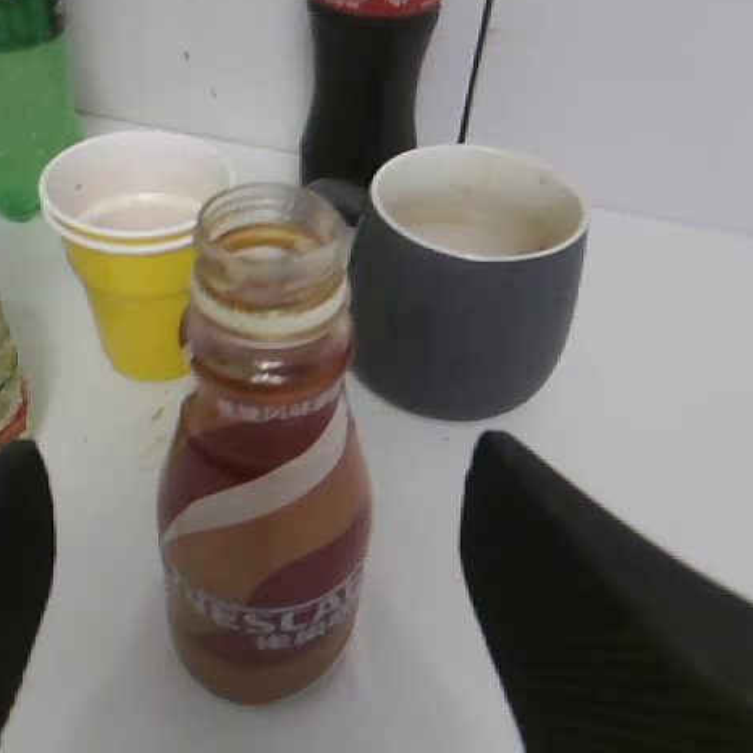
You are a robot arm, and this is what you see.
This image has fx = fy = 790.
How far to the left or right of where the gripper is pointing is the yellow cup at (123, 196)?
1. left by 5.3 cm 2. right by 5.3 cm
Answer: 1
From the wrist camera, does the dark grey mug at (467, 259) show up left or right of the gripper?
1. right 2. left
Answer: 1
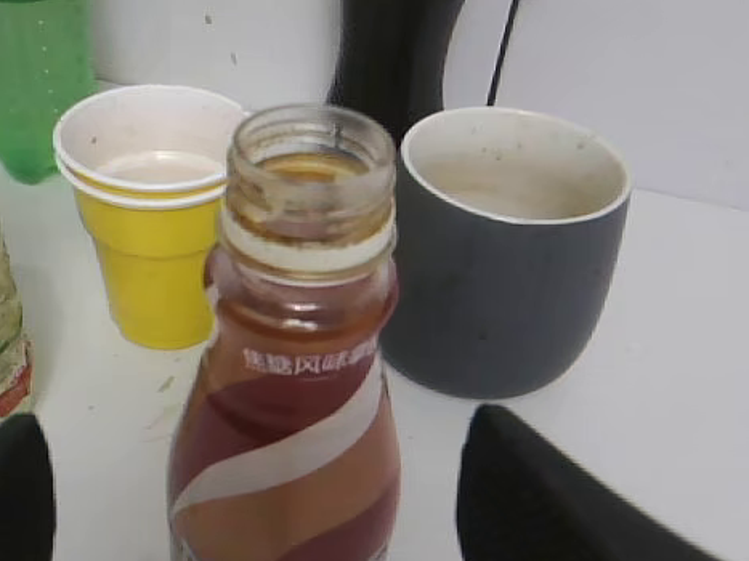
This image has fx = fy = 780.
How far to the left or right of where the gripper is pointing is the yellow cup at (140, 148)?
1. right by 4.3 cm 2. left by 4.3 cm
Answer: 2
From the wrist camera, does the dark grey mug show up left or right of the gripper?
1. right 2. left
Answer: 1
